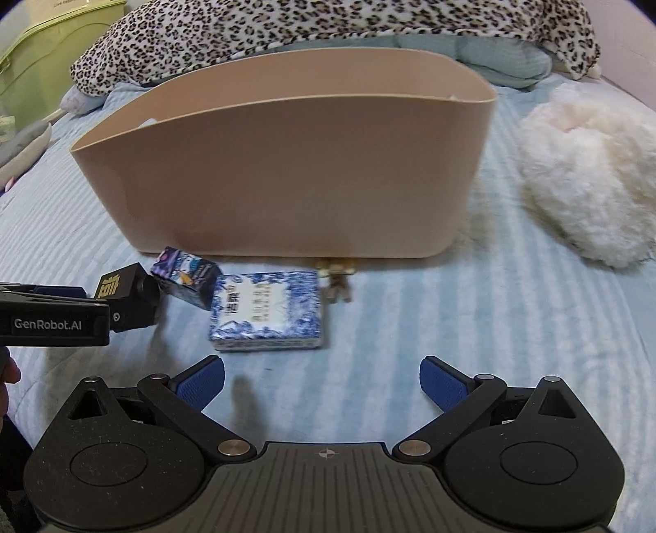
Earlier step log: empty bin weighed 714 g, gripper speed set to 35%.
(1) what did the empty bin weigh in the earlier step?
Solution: 714 g
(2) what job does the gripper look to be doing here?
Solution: It looks like small boxes are being picked up from the bed, probably to go in the beige bin.
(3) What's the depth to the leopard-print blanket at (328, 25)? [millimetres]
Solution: 492 mm
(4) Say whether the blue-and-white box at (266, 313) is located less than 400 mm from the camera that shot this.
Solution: yep
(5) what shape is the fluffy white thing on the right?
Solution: roughly round
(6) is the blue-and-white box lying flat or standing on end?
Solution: lying flat
